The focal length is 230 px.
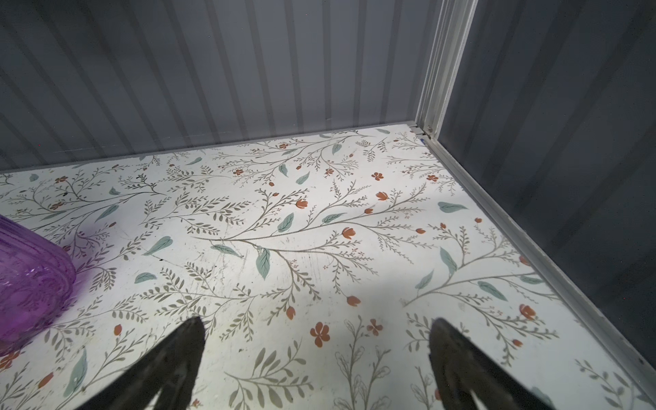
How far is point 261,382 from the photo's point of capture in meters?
0.171

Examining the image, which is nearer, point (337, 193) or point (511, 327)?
point (511, 327)

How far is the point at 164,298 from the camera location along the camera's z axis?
22.3 cm

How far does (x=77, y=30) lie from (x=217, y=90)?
19.4 centimetres

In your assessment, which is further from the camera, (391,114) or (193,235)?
(391,114)

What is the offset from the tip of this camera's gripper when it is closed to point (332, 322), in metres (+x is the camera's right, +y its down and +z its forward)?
(0.016, 0.049, 0.103)

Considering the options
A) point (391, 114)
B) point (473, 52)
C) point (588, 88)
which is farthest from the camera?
point (391, 114)

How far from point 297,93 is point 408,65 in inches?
8.15

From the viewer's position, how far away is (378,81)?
1.394ft

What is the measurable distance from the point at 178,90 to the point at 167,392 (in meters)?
0.446

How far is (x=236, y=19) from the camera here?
1.133 ft

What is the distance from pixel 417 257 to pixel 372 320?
0.261ft

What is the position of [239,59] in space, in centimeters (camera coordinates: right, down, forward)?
(-12.6, -21.6, 37.8)

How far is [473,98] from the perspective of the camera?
0.362m

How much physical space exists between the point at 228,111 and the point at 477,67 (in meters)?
0.418

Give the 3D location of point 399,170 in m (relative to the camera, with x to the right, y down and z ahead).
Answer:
(0.122, -0.041, 0.338)

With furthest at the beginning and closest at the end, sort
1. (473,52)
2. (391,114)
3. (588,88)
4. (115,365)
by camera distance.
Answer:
(391,114) > (473,52) > (588,88) > (115,365)

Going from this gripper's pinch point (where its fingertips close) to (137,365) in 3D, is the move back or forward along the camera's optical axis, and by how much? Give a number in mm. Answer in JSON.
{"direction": "back", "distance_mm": 26}

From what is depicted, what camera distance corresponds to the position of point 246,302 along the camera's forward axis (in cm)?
21.4

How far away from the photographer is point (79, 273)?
9.84 inches

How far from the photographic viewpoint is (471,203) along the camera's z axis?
0.928 feet

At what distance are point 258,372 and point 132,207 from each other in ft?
0.915

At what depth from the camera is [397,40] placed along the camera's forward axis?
386mm

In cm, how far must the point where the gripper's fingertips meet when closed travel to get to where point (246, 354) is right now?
12.4

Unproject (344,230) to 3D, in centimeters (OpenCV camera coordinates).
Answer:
(3.2, 3.4, 26.6)

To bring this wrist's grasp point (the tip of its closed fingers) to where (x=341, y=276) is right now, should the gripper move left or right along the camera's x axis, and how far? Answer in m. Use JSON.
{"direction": "right", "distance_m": 0.026}

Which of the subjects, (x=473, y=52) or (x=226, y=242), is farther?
(x=473, y=52)
